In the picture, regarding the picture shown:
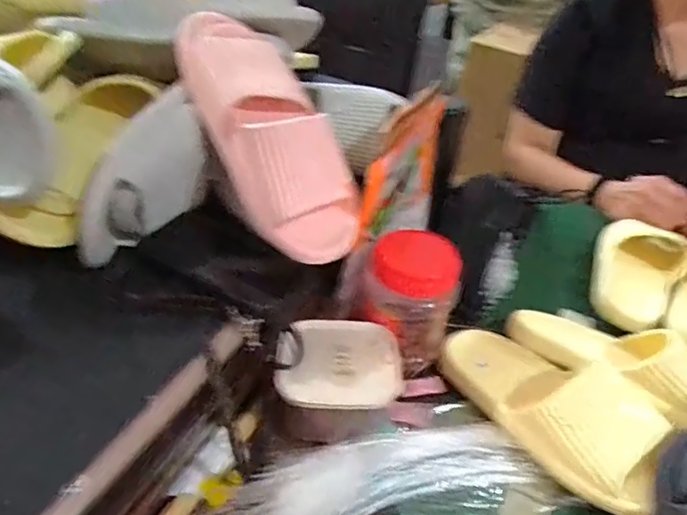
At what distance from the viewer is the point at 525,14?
6.969 ft

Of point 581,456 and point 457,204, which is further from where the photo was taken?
point 457,204

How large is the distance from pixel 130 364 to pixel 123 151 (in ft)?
0.835

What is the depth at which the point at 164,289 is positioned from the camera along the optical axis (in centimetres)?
59.8

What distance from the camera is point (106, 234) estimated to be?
20.22 inches

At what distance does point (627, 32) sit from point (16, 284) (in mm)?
976

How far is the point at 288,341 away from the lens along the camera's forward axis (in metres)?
0.527

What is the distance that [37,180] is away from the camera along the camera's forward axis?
0.480 meters

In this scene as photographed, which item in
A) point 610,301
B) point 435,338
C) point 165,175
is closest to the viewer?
point 165,175

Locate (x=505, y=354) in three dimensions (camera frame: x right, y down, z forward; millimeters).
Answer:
(174, 104, 579)

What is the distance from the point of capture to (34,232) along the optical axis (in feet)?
1.623

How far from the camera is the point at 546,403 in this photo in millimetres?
491

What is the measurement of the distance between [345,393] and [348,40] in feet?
2.972

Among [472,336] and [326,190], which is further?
[472,336]

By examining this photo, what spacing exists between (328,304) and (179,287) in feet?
0.551

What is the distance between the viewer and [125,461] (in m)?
0.390

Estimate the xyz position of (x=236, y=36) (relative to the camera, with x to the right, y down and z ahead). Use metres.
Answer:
(-0.100, -0.207, 0.516)

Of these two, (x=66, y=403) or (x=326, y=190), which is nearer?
(x=326, y=190)

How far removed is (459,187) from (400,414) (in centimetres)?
34.5

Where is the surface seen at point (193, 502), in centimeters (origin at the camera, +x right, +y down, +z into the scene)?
(-12.6, 20.6, 46.0)

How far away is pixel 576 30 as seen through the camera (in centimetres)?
95.3

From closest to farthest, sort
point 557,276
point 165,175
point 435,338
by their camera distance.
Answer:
1. point 165,175
2. point 435,338
3. point 557,276

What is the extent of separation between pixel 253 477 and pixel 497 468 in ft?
0.710
